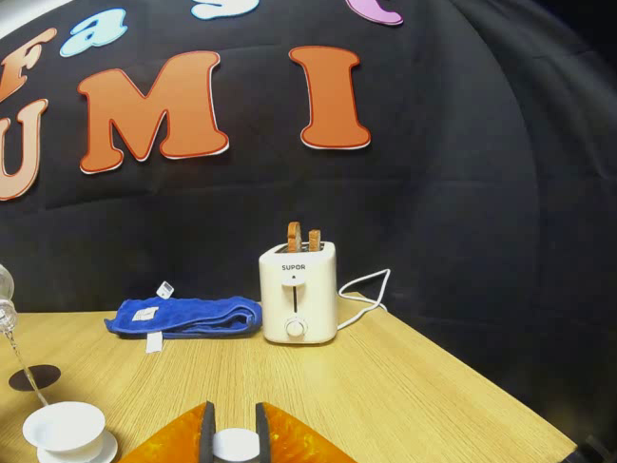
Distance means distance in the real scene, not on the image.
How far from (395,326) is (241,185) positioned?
1.462 ft

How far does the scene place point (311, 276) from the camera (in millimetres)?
450

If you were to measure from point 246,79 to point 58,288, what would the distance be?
2.563ft

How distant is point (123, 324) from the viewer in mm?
500

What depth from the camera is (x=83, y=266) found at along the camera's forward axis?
0.605 metres

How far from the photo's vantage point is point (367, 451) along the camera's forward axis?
0.201 meters

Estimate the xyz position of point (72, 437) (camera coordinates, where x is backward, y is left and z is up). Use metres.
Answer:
(-0.132, 0.181, -0.190)

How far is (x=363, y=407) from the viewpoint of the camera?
27.5 cm

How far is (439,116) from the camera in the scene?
640 mm

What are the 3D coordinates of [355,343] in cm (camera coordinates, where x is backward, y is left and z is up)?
(-45.1, -8.2, -19.7)

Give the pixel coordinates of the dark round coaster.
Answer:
(33,378)

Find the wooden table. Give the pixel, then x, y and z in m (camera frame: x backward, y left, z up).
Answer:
(427, 417), at (-0.242, -0.141, -0.205)

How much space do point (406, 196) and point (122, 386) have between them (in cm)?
68.4

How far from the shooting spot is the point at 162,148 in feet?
1.964

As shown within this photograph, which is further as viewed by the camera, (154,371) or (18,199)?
(18,199)

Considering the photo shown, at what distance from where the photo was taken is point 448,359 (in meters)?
0.365

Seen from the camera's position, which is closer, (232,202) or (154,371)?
(154,371)

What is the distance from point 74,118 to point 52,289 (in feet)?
1.777

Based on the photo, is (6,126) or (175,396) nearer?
(175,396)

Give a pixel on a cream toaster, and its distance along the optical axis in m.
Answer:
(298, 293), 0.452 m

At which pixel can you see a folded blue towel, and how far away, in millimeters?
(186, 315), 533 millimeters
